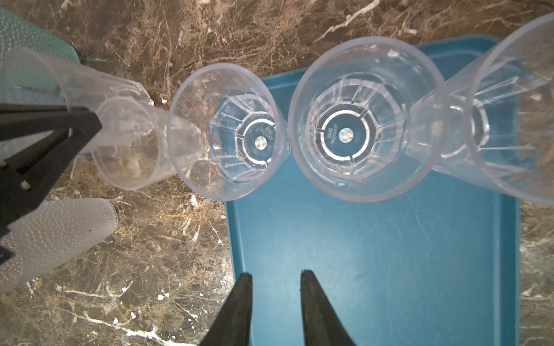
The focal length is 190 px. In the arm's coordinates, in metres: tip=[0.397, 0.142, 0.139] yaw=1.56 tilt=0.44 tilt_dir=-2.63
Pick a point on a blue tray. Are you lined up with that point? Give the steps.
Blue tray: at (412, 260)
Where the gripper would land: (302, 212)
Gap right in the picture ≈ 0.110 m
Gap up in the picture ≈ -0.039 m
Picture right, in the arm's axes = (cos(yaw), sin(yaw)) = (cos(1.56), sin(1.56)) = (0.011, 1.000)
Picture up, in the arm's axes = (-sin(yaw), cos(yaw)) = (-1.000, 0.011)
Move = gap right · picture right + gap up · picture up = 0.110 · (0.011, 1.000) + (-0.039) · (-1.000, 0.011) = (0.040, 0.110) m
Goal = tip + move = (0.397, 0.142) + (0.040, 0.110) = (0.437, 0.252) m
Length of the move = √(0.040² + 0.110²) = 0.117 m
Lined up (within 0.02 m)? 0.117 ≥ 0.02, so no
